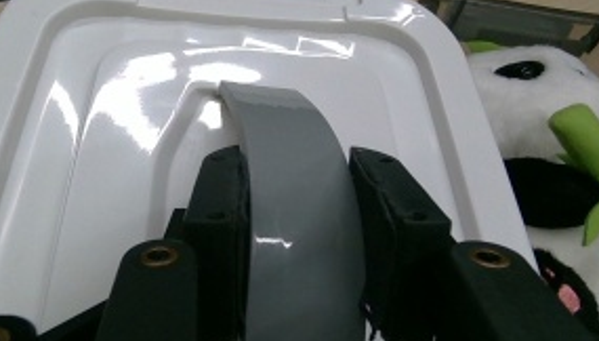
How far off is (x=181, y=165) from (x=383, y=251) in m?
0.076

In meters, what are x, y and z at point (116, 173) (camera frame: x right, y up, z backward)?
(-0.054, -0.001, -0.130)

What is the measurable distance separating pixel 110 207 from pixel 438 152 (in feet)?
0.349

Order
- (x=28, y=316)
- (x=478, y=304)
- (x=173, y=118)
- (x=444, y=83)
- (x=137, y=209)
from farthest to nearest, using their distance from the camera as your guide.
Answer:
(x=444, y=83), (x=173, y=118), (x=137, y=209), (x=28, y=316), (x=478, y=304)

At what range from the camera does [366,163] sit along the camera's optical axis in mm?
97

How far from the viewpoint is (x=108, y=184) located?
127mm

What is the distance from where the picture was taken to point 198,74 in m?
0.158

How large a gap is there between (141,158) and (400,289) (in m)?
0.088

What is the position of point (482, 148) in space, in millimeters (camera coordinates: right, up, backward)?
(59, 7, -153)

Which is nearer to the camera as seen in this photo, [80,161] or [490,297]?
[490,297]

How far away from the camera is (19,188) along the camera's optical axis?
0.382 ft

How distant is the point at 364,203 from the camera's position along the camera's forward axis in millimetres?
91

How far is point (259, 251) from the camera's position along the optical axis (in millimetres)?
80

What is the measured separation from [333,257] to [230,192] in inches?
0.88

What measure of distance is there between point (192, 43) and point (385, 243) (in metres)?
0.116

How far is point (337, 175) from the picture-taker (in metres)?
0.093

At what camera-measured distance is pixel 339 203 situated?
90 mm

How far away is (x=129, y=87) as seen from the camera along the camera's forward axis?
0.490 feet

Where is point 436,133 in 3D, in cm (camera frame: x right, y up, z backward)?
(4.7, 1.3, -16.3)

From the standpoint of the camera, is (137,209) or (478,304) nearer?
(478,304)

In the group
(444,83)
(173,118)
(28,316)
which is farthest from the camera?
(444,83)

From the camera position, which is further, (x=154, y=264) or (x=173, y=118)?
(x=173, y=118)
